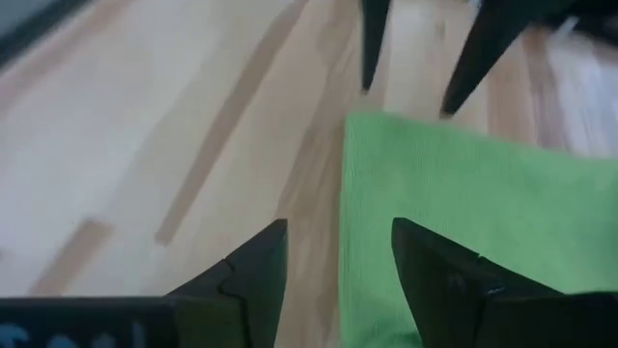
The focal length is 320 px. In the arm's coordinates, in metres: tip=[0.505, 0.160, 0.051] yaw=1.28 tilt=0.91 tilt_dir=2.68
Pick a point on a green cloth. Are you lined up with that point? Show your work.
Green cloth: at (519, 201)
Going straight down, the gripper lands at: (302, 273)
Error right in the picture ≈ 0.148 m
Error up in the picture ≈ 0.053 m
Picture right, in the arm's axes = (cos(yaw), sin(yaw)) = (cos(1.28), sin(1.28)) = (0.287, 0.958)
Picture up, in the arm's axes = (-sin(yaw), cos(yaw)) = (-0.958, 0.287)
Move = error right × picture right + error up × picture up = 0.148 × (0.287, 0.958) + 0.053 × (-0.958, 0.287) = (-0.008, 0.157) m
Goal = tip + move = (0.505, 0.160) + (-0.008, 0.157) = (0.497, 0.317) m
Distance to move = √((-0.008)² + 0.157²) = 0.157 m
Lined up (within 0.02 m)? 0.157 ≥ 0.02, so no
